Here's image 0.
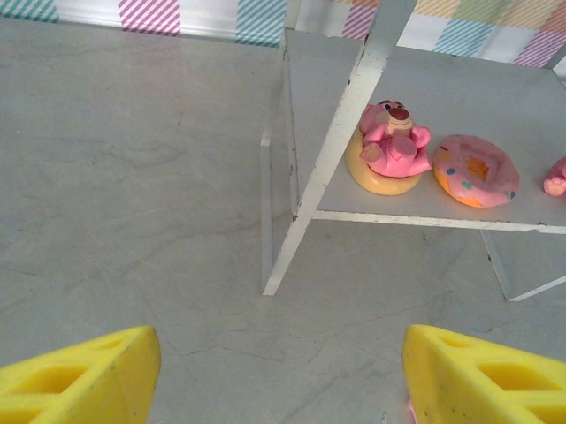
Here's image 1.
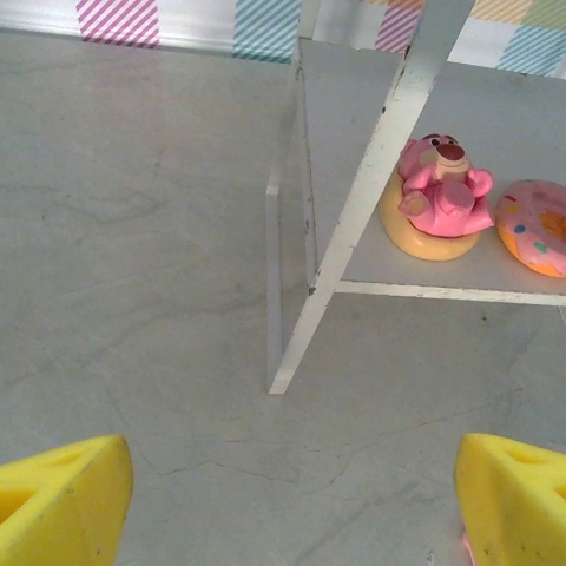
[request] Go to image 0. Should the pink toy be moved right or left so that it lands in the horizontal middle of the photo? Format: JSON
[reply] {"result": "left"}
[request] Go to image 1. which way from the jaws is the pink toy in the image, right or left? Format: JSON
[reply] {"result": "right"}
